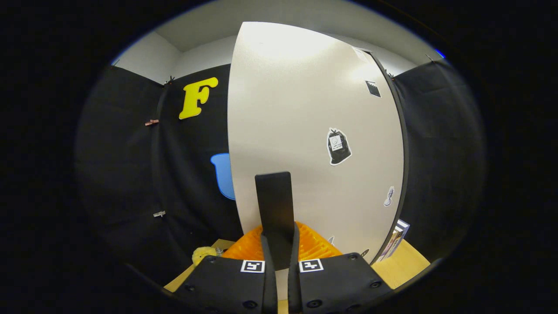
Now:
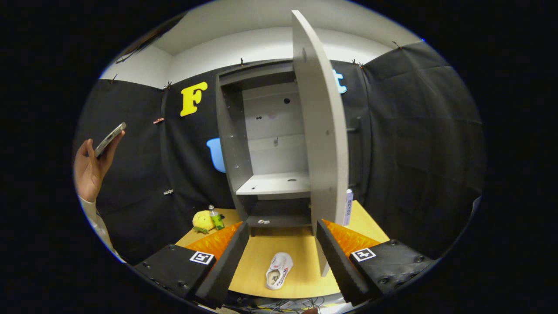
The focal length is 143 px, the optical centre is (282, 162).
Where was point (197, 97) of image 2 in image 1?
[203, 95]
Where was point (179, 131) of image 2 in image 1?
[176, 138]
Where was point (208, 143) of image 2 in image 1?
[213, 158]
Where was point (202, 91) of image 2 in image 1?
[210, 89]
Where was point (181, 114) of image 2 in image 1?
[180, 116]
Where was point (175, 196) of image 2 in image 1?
[168, 219]
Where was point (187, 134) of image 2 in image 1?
[186, 143]
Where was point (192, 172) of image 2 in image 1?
[189, 193]
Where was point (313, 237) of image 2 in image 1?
hidden
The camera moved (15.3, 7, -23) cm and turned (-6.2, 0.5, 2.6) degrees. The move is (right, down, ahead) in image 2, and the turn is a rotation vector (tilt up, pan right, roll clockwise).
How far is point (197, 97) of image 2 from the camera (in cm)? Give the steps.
Match in image 1: (203, 95)
Lens distortion: too large to triangulate
Estimated depth: about 85.3 cm
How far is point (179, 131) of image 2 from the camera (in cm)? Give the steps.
Match in image 1: (176, 138)
Lens distortion: too large to triangulate
Estimated depth: about 87.6 cm
